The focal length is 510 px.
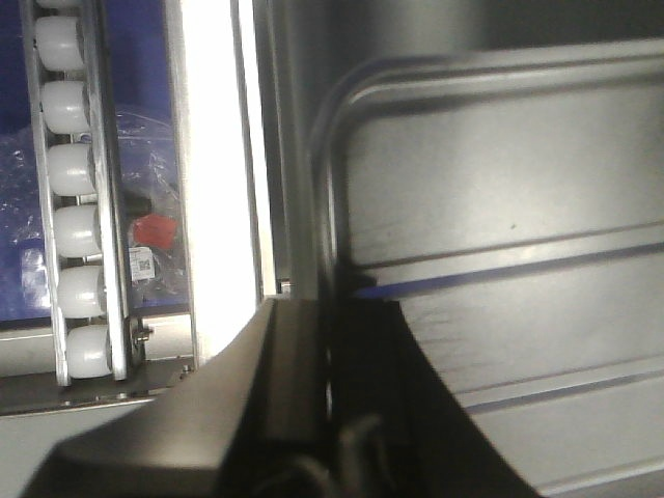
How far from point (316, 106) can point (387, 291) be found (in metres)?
0.050

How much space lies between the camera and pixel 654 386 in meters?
0.157

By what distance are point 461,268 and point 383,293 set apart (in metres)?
0.023

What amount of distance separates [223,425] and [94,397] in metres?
0.280

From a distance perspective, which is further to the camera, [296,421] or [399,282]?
[399,282]

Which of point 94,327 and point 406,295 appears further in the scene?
point 94,327

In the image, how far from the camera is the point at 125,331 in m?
0.318

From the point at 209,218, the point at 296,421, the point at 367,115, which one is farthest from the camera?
the point at 209,218

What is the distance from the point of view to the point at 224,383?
8.2cm

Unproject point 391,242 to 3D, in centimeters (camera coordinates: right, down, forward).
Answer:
(1.8, 0.4, 13.1)

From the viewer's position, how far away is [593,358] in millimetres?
151

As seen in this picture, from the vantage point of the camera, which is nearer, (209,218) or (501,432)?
(501,432)

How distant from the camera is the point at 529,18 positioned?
12.8cm

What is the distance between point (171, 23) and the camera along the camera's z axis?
0.272m

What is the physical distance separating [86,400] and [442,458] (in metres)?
0.296

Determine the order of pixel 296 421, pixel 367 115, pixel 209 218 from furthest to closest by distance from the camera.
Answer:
pixel 209 218, pixel 367 115, pixel 296 421

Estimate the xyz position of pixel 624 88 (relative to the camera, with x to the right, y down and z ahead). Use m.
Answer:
(0.080, -0.036, 0.136)

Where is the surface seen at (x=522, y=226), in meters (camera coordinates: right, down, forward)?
(0.055, 0.000, 0.139)

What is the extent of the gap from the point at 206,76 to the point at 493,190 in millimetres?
189

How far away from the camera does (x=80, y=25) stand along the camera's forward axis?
31.4cm

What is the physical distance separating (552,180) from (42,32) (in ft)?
1.013

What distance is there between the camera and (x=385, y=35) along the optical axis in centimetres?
11.9

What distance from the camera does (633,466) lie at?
16.2cm
